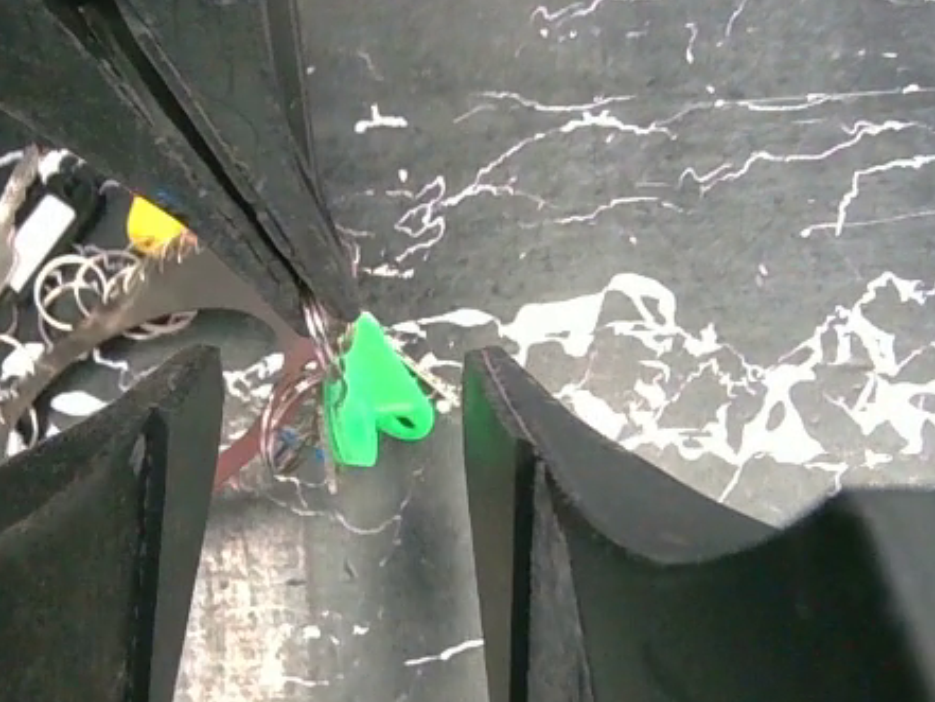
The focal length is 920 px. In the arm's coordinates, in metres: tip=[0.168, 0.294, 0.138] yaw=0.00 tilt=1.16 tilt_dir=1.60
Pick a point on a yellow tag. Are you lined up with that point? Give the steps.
Yellow tag: at (143, 234)
Spot straight below the gripper: (385, 437)
Error right in the image: about -0.074 m
Error up in the image: about 0.062 m
Image right, in the arm's axes = (cos(yaw), sin(yaw)) = (cos(0.00), sin(0.00)) = (1.000, 0.000)
Image up, in the arm's axes = (-sin(yaw), cos(yaw)) = (0.000, 1.000)
Move = error right * image right + error up * image up = -0.074 * (1.000, 0.000) + 0.062 * (0.000, 1.000) = (-0.074, 0.062) m
New position = tip + move = (0.168, 0.294) + (-0.074, 0.062) = (0.094, 0.356) m
Distance to move = sqrt((-0.074)^2 + 0.062^2) = 0.097 m
Lined up (within 0.02 m)? 0.097 >= 0.02, so no
